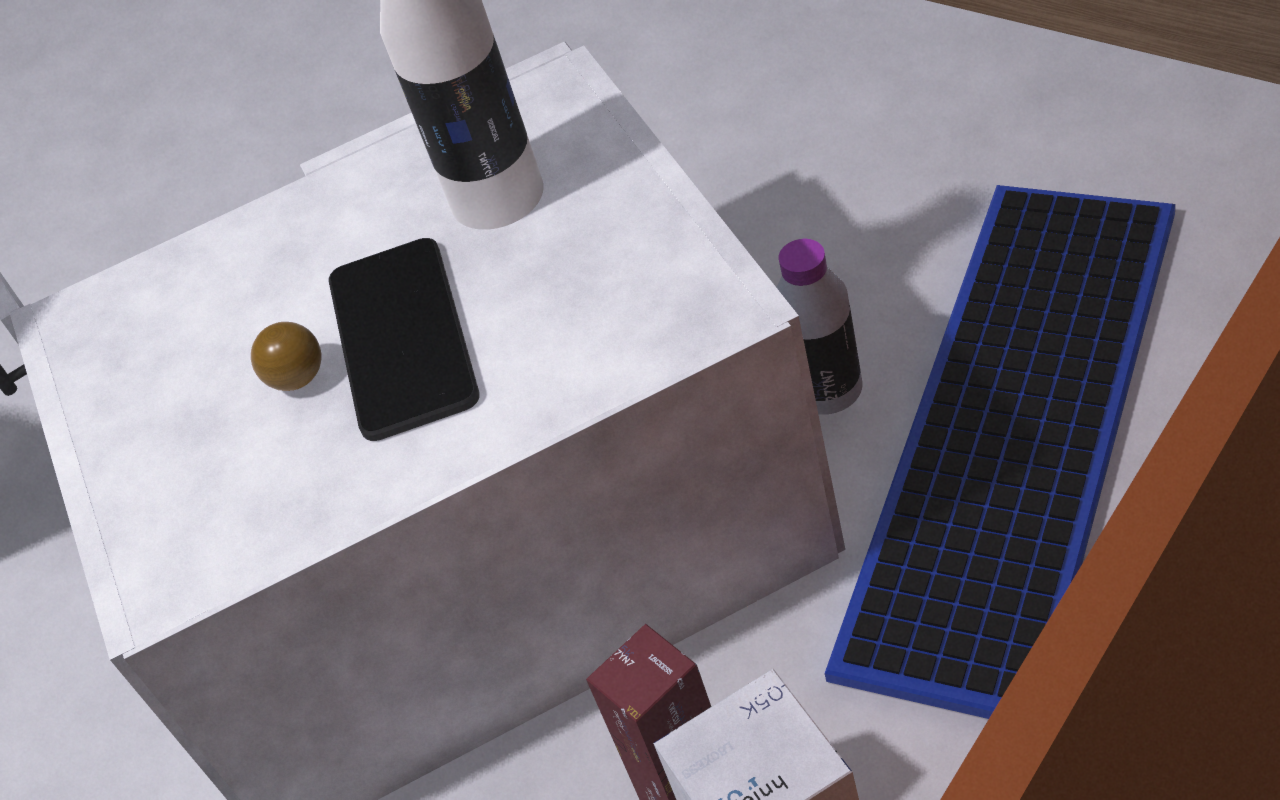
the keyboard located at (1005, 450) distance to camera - 110.9 centimetres
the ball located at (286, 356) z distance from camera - 95.3 centimetres
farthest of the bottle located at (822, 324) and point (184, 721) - the bottle located at (822, 324)
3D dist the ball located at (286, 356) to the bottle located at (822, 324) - 35.7 centimetres
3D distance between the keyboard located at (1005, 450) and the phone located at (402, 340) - 40.4 centimetres
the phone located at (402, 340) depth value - 97.8 centimetres
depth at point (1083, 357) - 114.7 centimetres
